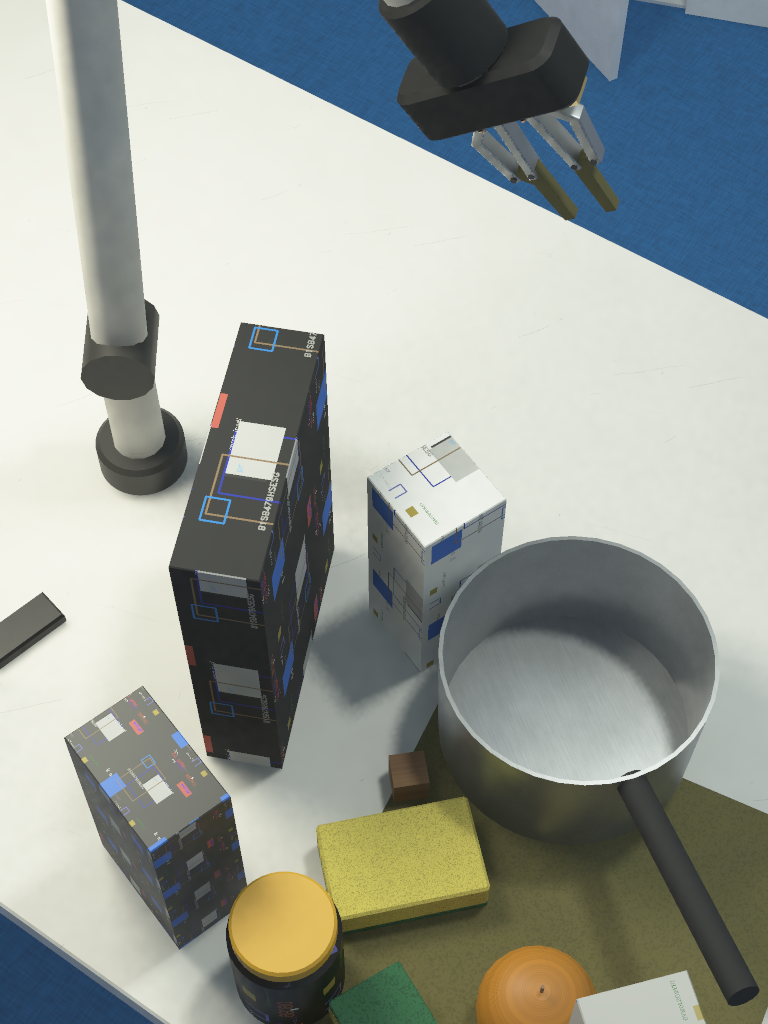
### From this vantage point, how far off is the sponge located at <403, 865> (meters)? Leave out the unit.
1.23

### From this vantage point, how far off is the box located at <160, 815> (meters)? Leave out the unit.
1.09

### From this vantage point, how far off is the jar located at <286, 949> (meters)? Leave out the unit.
1.12

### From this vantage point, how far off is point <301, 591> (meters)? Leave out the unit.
1.26

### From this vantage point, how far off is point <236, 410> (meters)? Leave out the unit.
1.14

